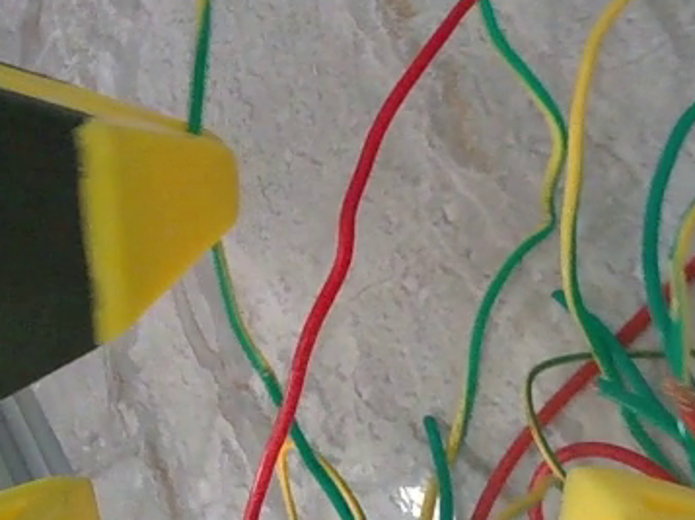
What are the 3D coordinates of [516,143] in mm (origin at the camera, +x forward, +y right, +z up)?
(188, 42, 29)

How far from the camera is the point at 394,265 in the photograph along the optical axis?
0.203 m

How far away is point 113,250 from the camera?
112mm

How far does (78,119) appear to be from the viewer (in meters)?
0.104

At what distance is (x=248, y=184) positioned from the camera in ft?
0.787

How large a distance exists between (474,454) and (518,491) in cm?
1.3

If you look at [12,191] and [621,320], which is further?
[621,320]

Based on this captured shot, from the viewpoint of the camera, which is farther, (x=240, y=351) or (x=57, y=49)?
(x=57, y=49)

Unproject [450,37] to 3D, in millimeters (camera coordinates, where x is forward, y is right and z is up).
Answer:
(205, 28, 60)

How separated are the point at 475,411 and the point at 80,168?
0.370ft

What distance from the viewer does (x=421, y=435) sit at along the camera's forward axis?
0.619ft

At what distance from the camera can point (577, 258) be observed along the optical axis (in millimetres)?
174

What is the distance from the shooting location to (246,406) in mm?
223

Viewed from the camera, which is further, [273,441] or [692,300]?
[273,441]

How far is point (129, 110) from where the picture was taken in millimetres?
135

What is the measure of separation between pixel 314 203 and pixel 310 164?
0.041 ft

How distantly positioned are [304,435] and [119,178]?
117 millimetres

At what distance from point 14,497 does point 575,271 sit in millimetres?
128

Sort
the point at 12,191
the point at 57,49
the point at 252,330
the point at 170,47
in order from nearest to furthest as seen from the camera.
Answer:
the point at 12,191 < the point at 252,330 < the point at 170,47 < the point at 57,49

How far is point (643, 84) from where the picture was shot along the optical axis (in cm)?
17.2

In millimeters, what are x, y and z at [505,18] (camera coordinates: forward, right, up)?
(196, 41, 63)

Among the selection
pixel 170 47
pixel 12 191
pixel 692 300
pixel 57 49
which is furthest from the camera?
pixel 57 49

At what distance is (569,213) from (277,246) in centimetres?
8.8
